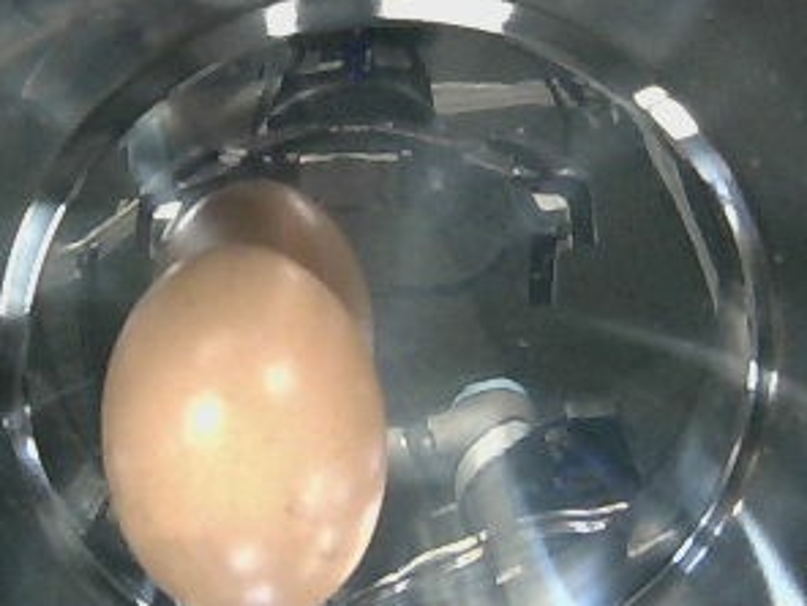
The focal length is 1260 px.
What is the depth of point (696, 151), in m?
0.213
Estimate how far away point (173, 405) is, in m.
0.182
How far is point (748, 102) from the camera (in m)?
0.204
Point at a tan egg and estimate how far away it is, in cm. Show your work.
Location: (244, 419)
Opposite edges: (106, 445), (383, 429)
Span in pixels = √((383 − 106)² + (445 − 429)²) = 277 px
Physical span ≈ 4.2 cm
Depth = focal length × physical span ÷ span in pixels = 1260 × 4.2 ÷ 277 = 19.1 cm
